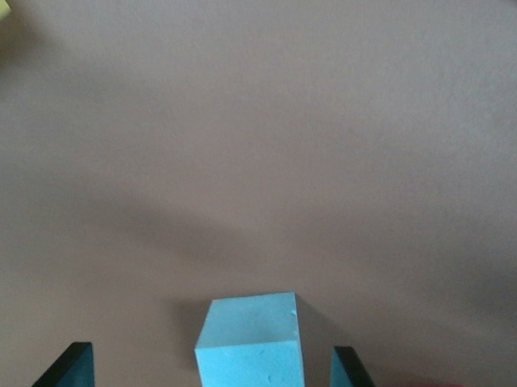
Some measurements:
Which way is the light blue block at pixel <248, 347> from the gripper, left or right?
Right
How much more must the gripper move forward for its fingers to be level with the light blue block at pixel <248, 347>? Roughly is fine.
6 centimeters
